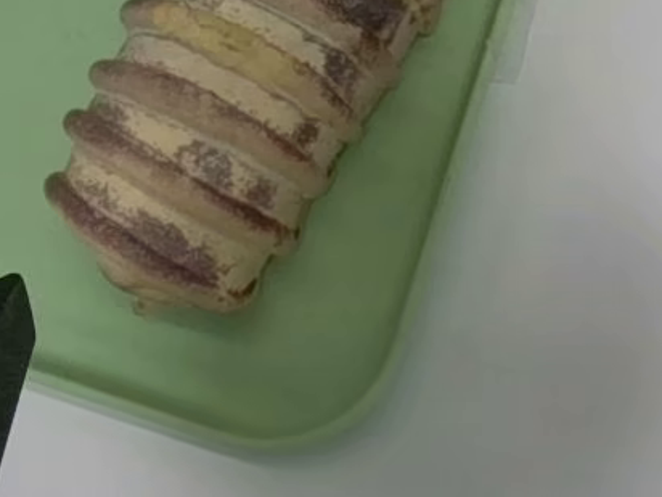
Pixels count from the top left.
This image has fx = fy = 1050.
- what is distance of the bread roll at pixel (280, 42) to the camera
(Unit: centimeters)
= 24.5
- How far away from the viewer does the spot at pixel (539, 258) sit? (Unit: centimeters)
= 25.9
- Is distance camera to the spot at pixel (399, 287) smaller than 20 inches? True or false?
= true
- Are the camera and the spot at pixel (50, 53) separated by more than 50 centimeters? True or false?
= false
